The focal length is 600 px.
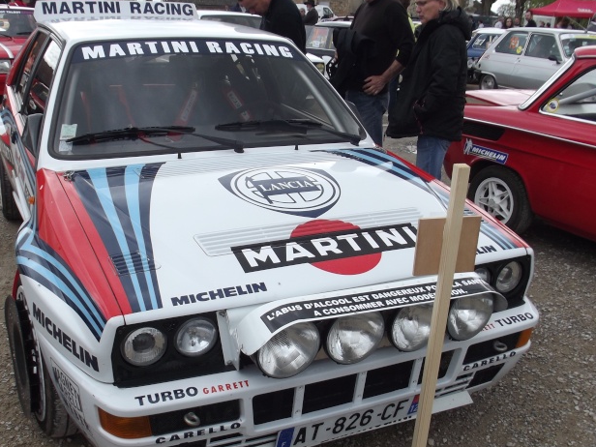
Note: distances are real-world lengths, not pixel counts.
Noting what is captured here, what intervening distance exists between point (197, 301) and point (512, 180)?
11.9 feet

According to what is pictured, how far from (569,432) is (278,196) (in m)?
1.74

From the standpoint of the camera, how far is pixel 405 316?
81.6 inches

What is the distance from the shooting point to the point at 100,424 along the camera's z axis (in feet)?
6.13

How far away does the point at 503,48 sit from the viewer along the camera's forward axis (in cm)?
1278

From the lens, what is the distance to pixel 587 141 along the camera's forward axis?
4.26 m

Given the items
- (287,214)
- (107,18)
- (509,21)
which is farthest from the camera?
(509,21)

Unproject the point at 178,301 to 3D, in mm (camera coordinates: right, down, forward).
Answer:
(-380, 248, 1881)

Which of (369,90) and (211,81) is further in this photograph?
(369,90)

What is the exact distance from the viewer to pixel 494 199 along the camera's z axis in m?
5.03

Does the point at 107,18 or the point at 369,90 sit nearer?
the point at 107,18

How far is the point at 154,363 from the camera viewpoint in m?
1.89

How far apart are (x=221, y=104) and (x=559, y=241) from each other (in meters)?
3.36

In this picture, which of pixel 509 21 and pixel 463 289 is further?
pixel 509 21

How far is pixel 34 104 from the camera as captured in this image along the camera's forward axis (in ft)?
11.3

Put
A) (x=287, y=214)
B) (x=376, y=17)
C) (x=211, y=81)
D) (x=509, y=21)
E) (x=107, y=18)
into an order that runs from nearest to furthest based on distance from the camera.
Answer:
(x=287, y=214), (x=211, y=81), (x=107, y=18), (x=376, y=17), (x=509, y=21)

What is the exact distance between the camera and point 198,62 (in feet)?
10.3

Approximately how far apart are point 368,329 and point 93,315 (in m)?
0.90

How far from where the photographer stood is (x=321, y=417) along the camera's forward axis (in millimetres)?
2086

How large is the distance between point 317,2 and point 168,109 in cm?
5622

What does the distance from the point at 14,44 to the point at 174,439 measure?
9276 mm

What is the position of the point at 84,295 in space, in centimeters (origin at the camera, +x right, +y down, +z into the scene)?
(-70, 24, 192)

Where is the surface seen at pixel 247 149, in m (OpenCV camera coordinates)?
(-0.25, -0.36, 2.92)
